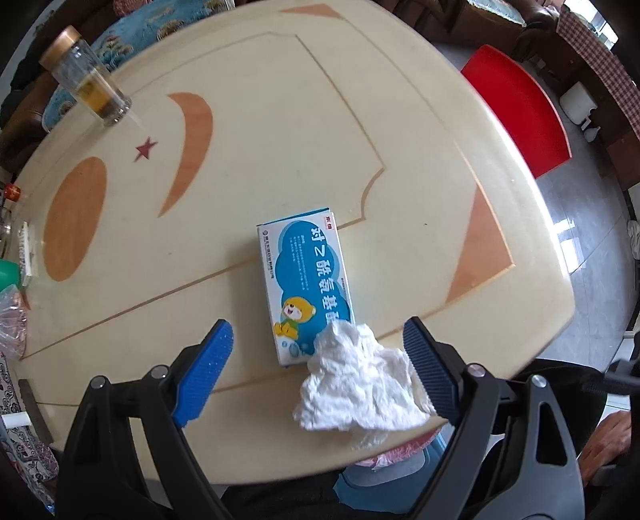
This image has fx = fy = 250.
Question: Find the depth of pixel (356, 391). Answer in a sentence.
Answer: The estimated depth of pixel (356, 391) from the camera is 148 mm.

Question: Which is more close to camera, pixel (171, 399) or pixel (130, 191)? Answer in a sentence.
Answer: Comparing pixel (171, 399) with pixel (130, 191), the nearer to the camera is pixel (171, 399).

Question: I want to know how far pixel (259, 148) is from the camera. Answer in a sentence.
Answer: The estimated depth of pixel (259, 148) from the camera is 226 mm.

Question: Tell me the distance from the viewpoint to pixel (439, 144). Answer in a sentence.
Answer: Relative to the camera, pixel (439, 144) sits at a depth of 227 mm.

